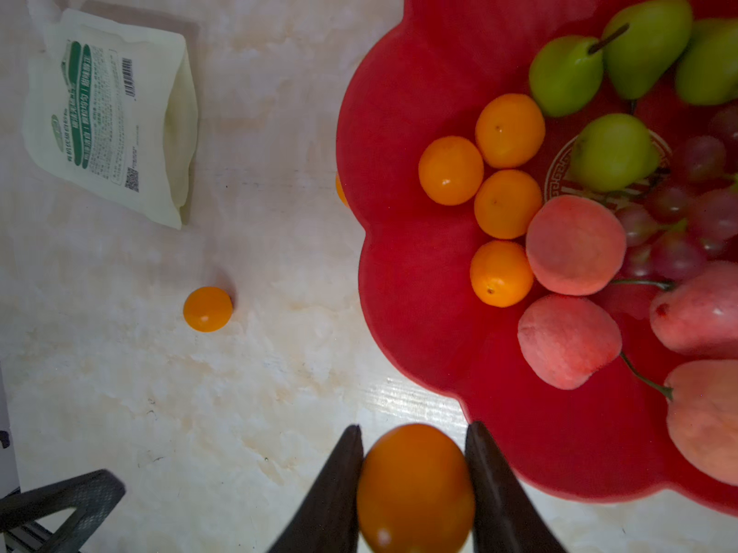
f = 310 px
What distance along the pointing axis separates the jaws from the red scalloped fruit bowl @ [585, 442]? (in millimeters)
approximately 29 millimeters
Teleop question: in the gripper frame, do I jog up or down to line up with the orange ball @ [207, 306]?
down
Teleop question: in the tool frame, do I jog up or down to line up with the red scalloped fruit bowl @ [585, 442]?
down
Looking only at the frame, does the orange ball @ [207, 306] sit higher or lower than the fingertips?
higher
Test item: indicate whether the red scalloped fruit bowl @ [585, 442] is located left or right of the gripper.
right
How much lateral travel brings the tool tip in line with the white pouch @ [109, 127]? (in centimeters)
25.3 centimeters left
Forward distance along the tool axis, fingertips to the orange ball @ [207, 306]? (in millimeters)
approximately 133 millimeters
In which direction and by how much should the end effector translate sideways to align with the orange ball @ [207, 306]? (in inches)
6.0 inches left
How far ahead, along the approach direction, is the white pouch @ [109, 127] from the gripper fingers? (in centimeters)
approximately 22.1 centimeters
